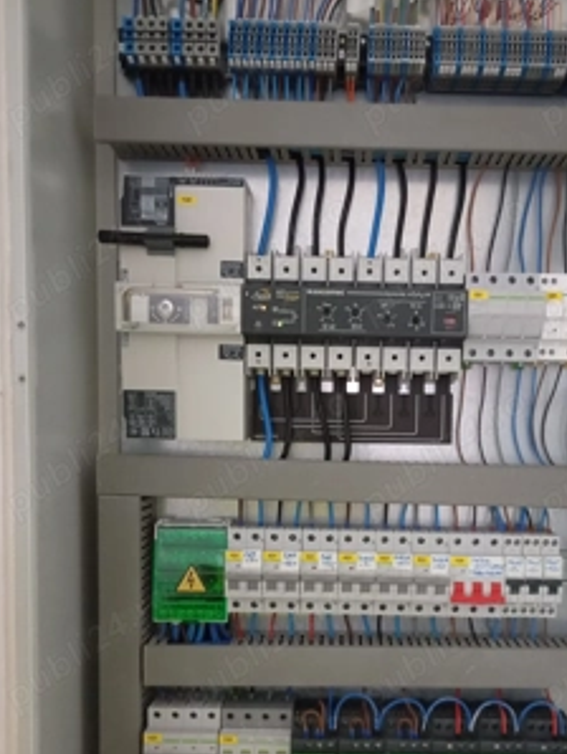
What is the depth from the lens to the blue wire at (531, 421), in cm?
81.9
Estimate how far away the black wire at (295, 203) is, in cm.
80.2
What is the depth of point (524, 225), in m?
0.797
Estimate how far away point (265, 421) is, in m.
0.806
